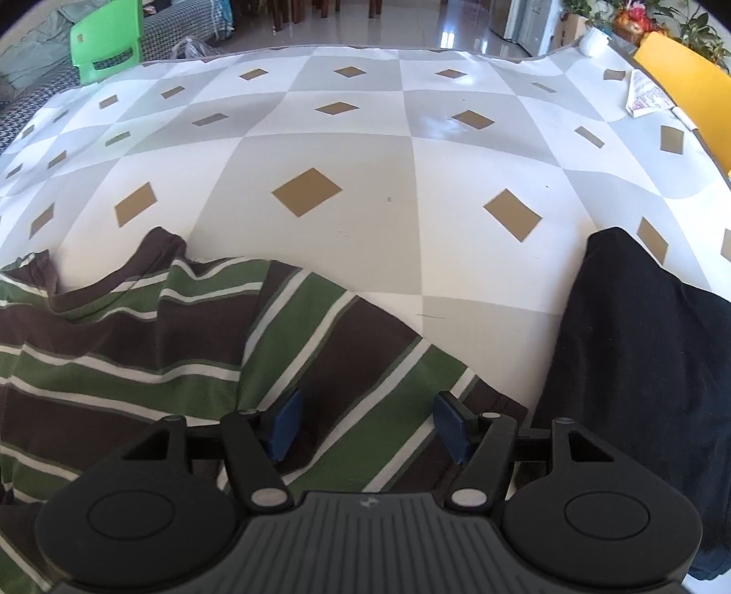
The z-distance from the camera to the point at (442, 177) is 9.8 in.
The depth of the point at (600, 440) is 2.8 in.
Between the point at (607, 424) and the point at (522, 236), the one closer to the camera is the point at (607, 424).
